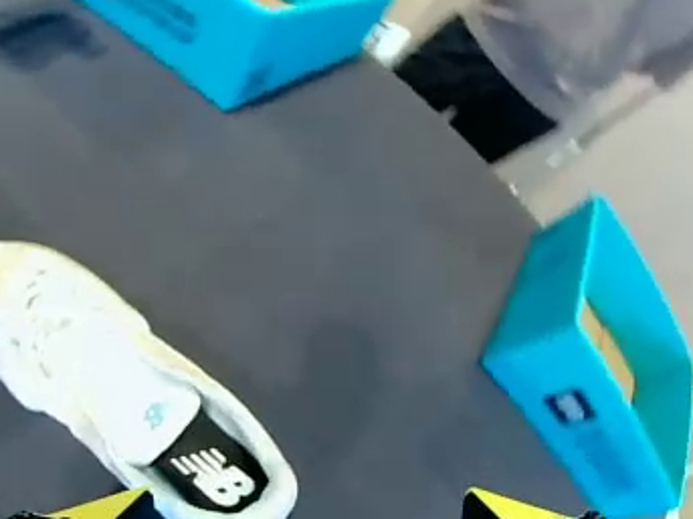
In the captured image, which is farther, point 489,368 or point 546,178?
point 546,178

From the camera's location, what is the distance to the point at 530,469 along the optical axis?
0.446 meters

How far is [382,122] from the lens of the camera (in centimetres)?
59.0

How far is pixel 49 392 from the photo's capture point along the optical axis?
7.30 inches

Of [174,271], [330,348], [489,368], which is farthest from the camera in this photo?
[489,368]

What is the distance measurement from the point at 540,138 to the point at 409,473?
864 millimetres

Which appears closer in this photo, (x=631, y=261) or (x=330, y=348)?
(x=330, y=348)

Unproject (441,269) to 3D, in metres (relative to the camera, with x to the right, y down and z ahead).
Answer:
(0.115, 0.010, 0.508)

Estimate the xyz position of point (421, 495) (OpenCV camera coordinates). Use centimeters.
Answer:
(7.7, 22.5, 36.2)

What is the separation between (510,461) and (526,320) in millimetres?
167

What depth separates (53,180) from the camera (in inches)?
12.95

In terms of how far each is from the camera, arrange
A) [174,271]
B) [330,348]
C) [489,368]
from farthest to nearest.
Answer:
1. [489,368]
2. [330,348]
3. [174,271]

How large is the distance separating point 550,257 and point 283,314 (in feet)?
1.227

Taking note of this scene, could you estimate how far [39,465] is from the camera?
0.224 m

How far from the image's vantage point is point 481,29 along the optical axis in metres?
0.800

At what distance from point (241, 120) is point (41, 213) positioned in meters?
0.244

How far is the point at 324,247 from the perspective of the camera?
1.430 ft

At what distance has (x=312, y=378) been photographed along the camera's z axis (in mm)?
364

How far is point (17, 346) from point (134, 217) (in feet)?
0.594

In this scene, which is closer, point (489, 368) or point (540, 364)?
point (540, 364)

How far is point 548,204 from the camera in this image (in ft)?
5.973

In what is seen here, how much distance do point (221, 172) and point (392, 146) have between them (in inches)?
9.94

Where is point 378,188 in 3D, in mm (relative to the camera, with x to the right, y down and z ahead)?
(40, -87, 517)
